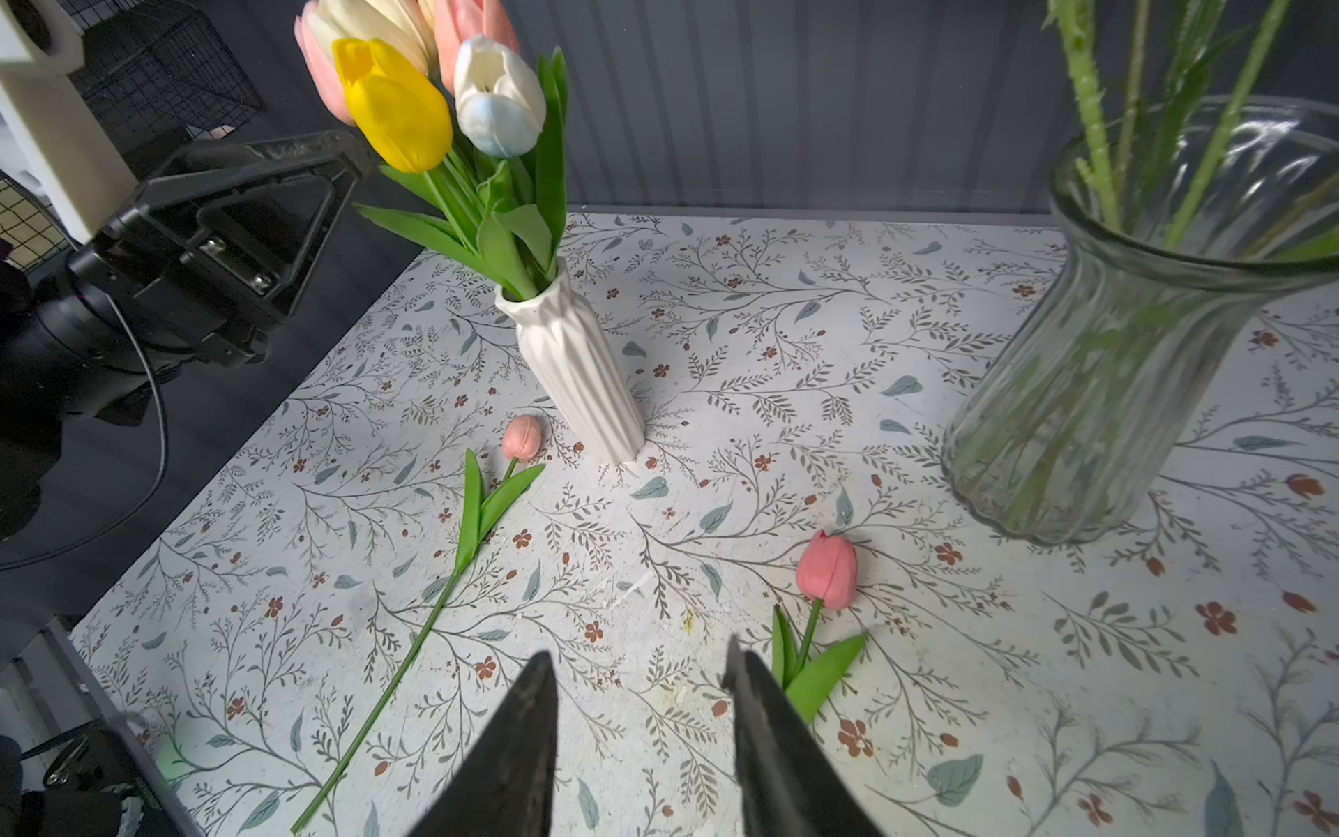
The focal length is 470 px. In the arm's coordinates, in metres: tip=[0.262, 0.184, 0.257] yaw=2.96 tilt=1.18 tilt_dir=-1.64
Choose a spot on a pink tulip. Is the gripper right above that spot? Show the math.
Pink tulip: at (825, 573)
Spot straight below the gripper: (761, 780)
Gap right in the picture ≈ 0.058 m
Gap up in the picture ≈ 0.096 m
Picture right, in the arm's axes = (cos(yaw), sin(yaw)) = (cos(2.96), sin(2.96)) = (-0.984, 0.181)
Picture up, in the arm's axes = (-sin(yaw), cos(yaw)) = (-0.181, -0.984)
Move = gap right · picture right + gap up · picture up = 0.058 · (-0.984, 0.181) + 0.096 · (-0.181, -0.984) = (-0.074, -0.084) m
Goal = tip + move = (0.262, 0.184) + (-0.074, -0.084) = (0.188, 0.100) m
Length of the move = √((-0.074)² + (-0.084)²) = 0.112 m
Lined up (within 0.02 m)? 0.112 ≥ 0.02, so no
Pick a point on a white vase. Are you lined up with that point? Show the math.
White vase: at (560, 335)
Spot straight below the gripper: (761, 780)
Gap right in the picture ≈ -0.087 m
Gap up in the picture ≈ 0.216 m
Picture right, in the arm's axes = (cos(yaw), sin(yaw)) = (cos(2.96), sin(2.96)) = (-0.984, 0.181)
Picture up, in the arm's axes = (-sin(yaw), cos(yaw)) = (-0.181, -0.984)
Move = gap right · picture right + gap up · picture up = -0.087 · (-0.984, 0.181) + 0.216 · (-0.181, -0.984) = (0.047, -0.228) m
Goal = tip + move = (0.262, 0.184) + (0.047, -0.228) = (0.309, -0.044) m
Length of the move = √(0.047² + (-0.228)²) = 0.233 m
Lined up (within 0.02 m)? 0.233 ≥ 0.02, so no
